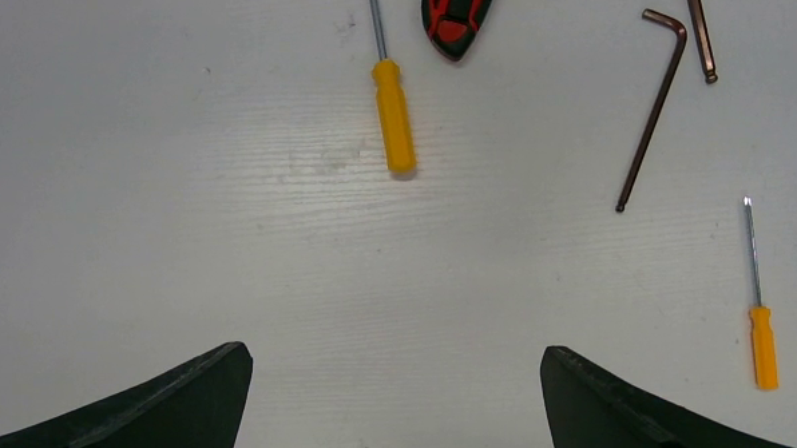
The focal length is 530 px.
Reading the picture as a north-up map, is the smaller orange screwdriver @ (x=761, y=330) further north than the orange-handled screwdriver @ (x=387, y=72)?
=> no
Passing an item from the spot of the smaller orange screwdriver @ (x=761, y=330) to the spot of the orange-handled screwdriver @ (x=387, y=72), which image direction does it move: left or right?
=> left
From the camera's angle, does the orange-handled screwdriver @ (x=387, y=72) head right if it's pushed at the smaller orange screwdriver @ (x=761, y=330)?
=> yes
